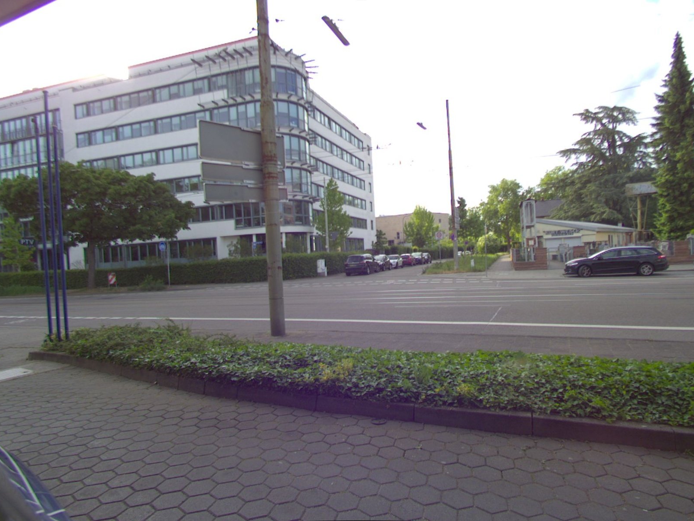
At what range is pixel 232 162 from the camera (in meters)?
9.09

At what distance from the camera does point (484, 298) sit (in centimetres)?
1467

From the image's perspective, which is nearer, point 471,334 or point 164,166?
point 471,334

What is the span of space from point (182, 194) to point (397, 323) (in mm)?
38921

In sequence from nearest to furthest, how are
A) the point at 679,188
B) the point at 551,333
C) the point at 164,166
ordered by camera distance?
the point at 551,333 → the point at 679,188 → the point at 164,166

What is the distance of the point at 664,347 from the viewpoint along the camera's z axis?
21.4ft

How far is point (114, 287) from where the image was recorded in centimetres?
3785

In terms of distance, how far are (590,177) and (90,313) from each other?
73.9m

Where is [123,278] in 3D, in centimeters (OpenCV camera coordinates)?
(-1864, 141, 3701)

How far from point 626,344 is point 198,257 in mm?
39343

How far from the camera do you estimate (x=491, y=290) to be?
57.1 feet

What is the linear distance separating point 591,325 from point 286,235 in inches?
1383

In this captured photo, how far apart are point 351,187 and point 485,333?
2238 inches

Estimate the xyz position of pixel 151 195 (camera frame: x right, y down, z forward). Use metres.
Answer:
(-14.18, -4.56, 31.96)

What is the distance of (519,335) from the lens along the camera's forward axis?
8.07 m

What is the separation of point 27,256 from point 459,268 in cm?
4200

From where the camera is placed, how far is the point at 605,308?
10960mm

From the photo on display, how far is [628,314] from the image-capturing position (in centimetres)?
1017

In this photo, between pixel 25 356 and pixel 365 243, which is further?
pixel 365 243

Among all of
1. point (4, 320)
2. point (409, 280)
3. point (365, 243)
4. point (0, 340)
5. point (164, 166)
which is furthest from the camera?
point (365, 243)

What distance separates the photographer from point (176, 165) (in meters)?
44.7

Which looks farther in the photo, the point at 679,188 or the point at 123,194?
the point at 679,188

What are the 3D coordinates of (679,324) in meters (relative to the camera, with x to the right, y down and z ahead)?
(6.85, 1.29, 8.66)
